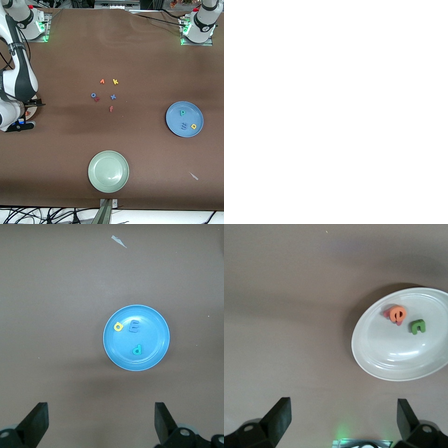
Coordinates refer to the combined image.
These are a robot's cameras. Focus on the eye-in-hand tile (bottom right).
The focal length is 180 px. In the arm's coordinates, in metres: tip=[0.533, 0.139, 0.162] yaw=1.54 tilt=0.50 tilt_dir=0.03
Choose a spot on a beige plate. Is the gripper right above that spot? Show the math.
Beige plate: pixel (431, 355)
Spot straight below the gripper: (346, 314)
Error right in the picture ≈ 0.163 m
Error up in the picture ≈ -0.091 m
Picture right, in the arm's axes = (cos(yaw), sin(yaw)) = (cos(1.54), sin(1.54)) = (0.031, 1.000)
Picture up, in the arm's axes = (-sin(yaw), cos(yaw)) = (-1.000, 0.031)
Move = error right · picture right + error up · picture up = 0.163 · (0.031, 1.000) + (-0.091) · (-1.000, 0.031) = (0.096, 0.160) m
Target = tip + move = (0.533, 0.139) + (0.096, 0.160) = (0.629, 0.299) m
Distance to move = √(0.096² + 0.160²) = 0.187 m
Lined up (within 0.02 m)? 0.187 ≥ 0.02, so no
